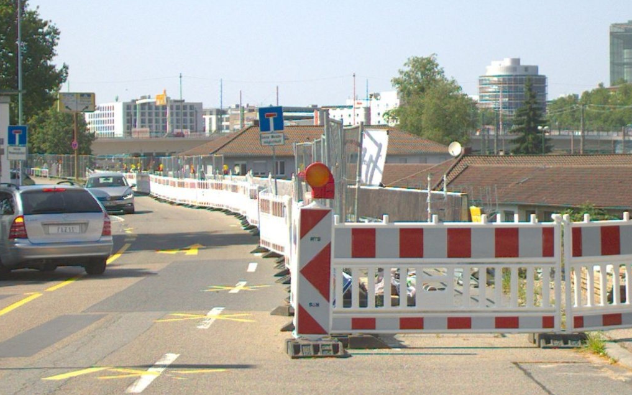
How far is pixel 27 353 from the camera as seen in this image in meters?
17.7

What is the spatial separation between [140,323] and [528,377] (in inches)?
250

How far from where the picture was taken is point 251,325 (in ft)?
67.2

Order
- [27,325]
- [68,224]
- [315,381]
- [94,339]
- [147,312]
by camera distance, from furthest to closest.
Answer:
1. [68,224]
2. [147,312]
3. [27,325]
4. [94,339]
5. [315,381]

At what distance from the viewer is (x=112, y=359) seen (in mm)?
16959

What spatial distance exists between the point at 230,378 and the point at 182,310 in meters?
7.33

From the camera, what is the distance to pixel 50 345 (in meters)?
18.4

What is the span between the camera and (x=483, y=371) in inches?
623

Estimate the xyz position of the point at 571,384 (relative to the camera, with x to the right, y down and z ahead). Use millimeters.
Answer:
(1797, 1309, 14945)

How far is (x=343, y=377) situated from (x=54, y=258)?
53.0 feet

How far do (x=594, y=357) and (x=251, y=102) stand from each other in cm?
3458

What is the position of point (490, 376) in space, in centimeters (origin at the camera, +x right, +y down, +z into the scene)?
(127, 129, 1542)

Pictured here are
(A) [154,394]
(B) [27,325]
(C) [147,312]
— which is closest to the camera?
(A) [154,394]

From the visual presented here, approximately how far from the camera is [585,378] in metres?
15.3

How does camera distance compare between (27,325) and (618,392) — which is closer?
(618,392)

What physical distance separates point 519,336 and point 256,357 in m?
2.87

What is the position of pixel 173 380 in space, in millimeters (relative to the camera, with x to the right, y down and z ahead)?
(-1020, 1298, 15234)

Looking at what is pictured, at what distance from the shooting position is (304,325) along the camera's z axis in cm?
1972

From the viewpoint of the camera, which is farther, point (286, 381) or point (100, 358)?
point (100, 358)

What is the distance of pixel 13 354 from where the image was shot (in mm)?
17789

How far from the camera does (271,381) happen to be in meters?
15.1

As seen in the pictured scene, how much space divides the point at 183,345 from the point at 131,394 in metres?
4.01

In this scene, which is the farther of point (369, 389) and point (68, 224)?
point (68, 224)
